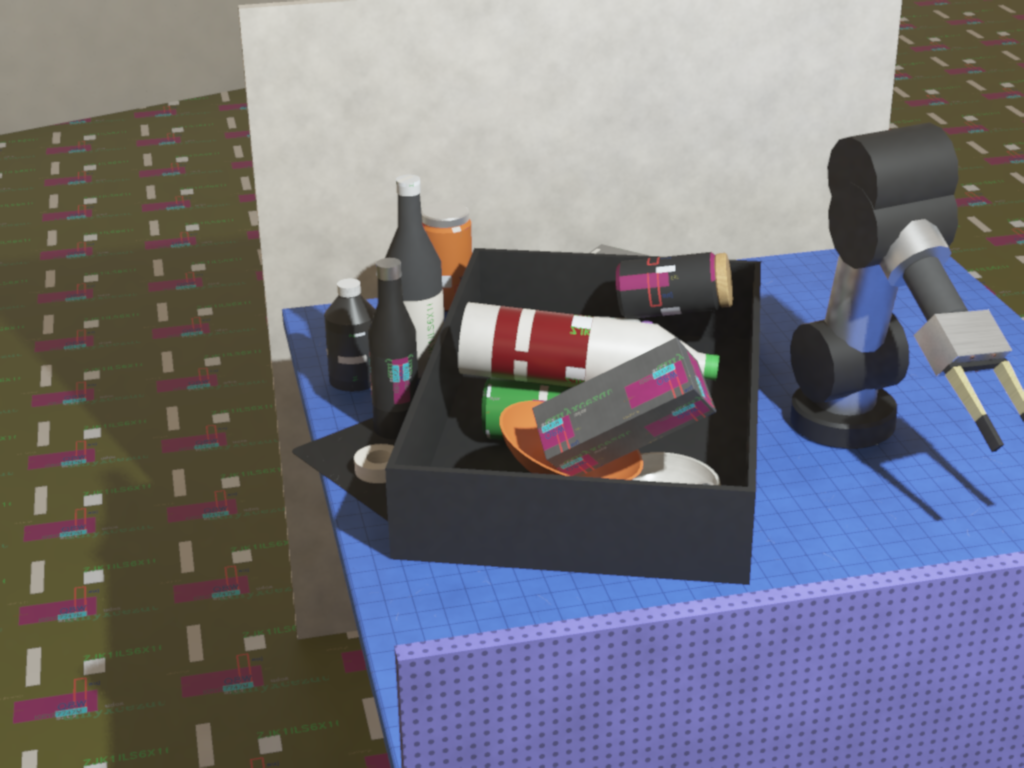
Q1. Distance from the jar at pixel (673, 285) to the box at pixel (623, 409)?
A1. 40cm.

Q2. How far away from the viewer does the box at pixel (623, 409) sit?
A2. 180cm.

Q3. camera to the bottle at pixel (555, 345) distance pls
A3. 196cm.

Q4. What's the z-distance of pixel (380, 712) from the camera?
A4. 161cm.

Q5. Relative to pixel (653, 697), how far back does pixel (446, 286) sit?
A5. 100cm.

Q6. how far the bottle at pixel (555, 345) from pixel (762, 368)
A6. 39cm.

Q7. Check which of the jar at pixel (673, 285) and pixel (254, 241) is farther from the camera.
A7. Pixel (254, 241).

